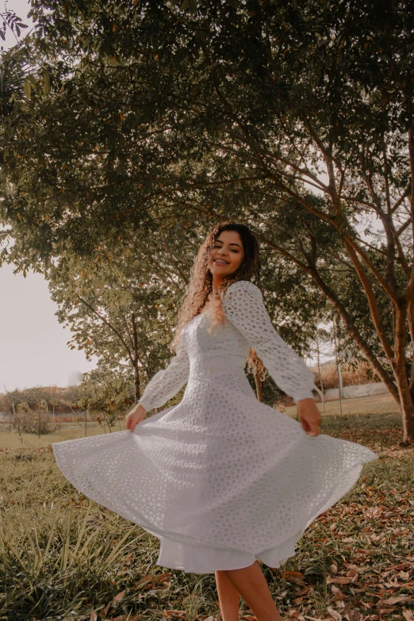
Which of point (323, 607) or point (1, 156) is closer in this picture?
point (323, 607)

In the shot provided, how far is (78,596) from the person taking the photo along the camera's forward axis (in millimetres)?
2969

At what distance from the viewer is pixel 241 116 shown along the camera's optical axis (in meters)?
6.55

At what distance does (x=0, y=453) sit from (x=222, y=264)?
11.8 m

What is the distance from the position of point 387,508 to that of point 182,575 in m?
2.81

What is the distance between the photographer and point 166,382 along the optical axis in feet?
9.85

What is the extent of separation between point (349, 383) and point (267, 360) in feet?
99.7

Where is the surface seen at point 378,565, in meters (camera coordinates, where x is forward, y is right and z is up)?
(3.57, 1.30, -1.93)

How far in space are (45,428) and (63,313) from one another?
16.9 ft

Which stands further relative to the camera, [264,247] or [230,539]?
[264,247]

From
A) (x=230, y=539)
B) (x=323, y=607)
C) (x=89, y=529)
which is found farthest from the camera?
(x=89, y=529)

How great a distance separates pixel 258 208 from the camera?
9914 millimetres

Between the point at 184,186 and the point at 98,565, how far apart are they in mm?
5846

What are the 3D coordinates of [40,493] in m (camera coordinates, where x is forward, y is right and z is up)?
(6.41, -2.25, -2.48)

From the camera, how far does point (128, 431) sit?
2723 mm

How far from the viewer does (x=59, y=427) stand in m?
19.3

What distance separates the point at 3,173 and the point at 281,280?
26.7 ft

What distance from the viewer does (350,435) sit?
14.0 metres

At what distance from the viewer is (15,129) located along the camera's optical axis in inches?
225

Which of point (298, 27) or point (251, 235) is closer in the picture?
point (251, 235)

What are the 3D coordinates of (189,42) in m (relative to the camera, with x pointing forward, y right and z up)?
(4.60, -0.17, 2.61)

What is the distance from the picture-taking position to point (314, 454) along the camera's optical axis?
223 cm

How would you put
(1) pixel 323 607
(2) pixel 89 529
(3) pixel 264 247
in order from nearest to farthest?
(1) pixel 323 607 < (2) pixel 89 529 < (3) pixel 264 247
